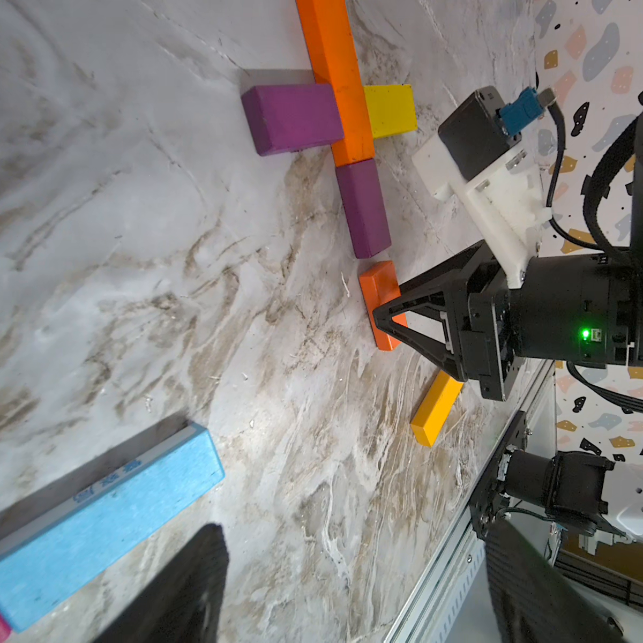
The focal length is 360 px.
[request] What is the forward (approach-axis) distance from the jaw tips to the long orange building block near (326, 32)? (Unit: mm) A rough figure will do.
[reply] 205 mm
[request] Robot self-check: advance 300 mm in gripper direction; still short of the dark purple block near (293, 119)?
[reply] no
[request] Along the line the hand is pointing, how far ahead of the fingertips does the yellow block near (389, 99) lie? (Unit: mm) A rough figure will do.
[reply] 243 mm
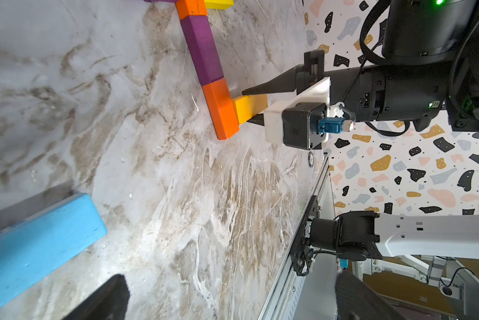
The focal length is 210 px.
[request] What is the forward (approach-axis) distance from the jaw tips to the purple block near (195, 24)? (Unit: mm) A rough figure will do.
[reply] 181 mm
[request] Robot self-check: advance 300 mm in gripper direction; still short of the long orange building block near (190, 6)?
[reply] no
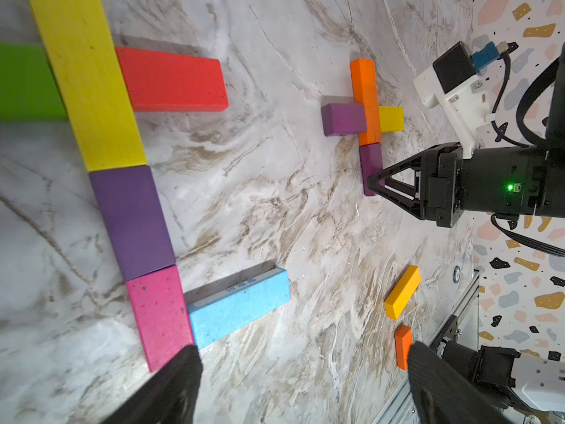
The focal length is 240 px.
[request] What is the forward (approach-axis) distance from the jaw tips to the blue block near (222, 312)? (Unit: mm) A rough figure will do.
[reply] 69 mm
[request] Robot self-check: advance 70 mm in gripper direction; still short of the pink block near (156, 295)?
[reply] no
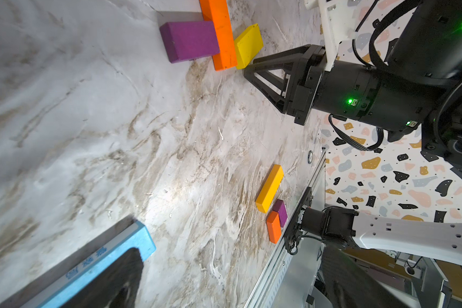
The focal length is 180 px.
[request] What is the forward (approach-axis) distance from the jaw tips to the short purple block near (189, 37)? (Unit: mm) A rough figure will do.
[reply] 136 mm
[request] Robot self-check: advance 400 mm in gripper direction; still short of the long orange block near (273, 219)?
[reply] no
